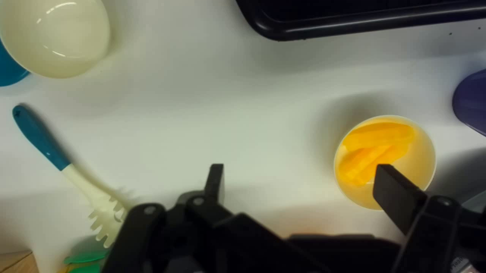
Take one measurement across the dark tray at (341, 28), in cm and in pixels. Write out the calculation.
Real span ≈ 16.8 cm
Edges: (246, 20), (466, 20)
Apparent span = 466 − 246 = 220 px
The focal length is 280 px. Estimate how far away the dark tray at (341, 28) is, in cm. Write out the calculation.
Distance = focal length × real span / apparent span = 280 × 16.8 / 220 = 21.4 cm
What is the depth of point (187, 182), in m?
0.28
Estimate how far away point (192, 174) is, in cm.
27.4
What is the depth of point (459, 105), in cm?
23.6
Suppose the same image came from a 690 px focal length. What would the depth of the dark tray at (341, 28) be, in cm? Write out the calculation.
Distance = focal length × real span / apparent span = 690 × 16.8 / 220 = 52.7 cm
